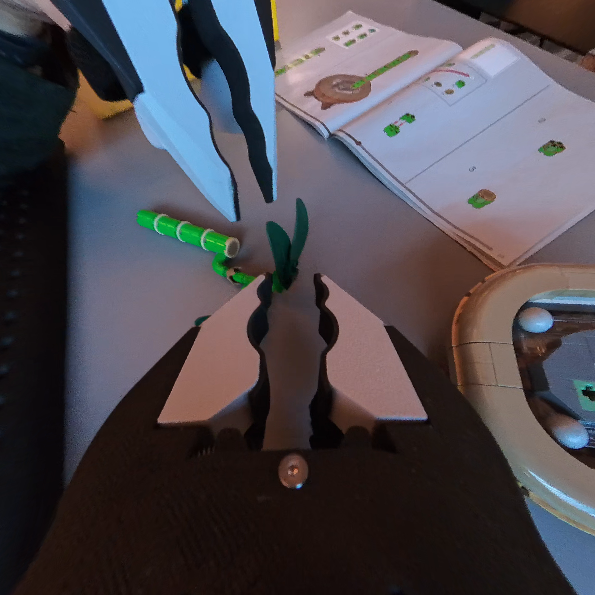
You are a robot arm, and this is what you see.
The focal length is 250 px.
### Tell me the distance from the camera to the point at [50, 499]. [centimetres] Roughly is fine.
14 cm.

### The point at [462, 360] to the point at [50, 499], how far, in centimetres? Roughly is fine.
23 cm.

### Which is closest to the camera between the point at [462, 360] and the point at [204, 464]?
The point at [204, 464].

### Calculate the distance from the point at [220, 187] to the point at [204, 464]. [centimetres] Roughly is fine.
12 cm.

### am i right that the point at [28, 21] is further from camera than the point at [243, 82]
Yes.

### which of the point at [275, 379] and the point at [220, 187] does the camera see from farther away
The point at [275, 379].

